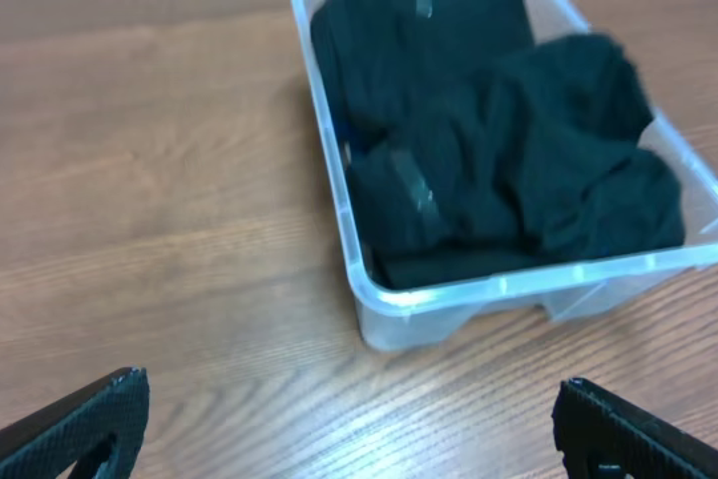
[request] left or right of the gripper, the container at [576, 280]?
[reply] right
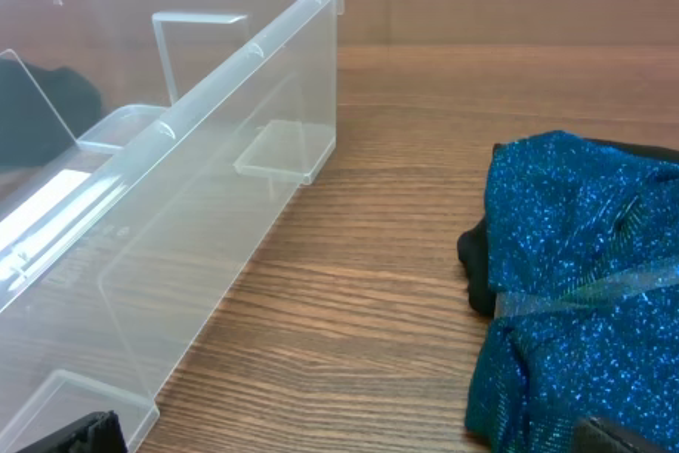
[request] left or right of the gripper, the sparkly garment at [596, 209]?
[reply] right
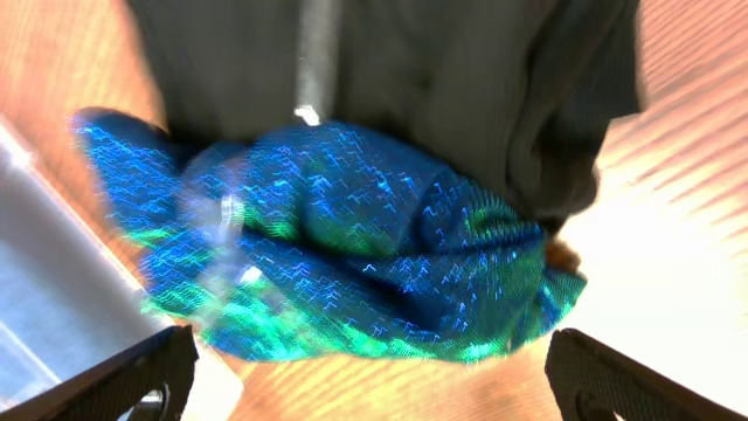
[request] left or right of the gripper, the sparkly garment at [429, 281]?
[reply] right
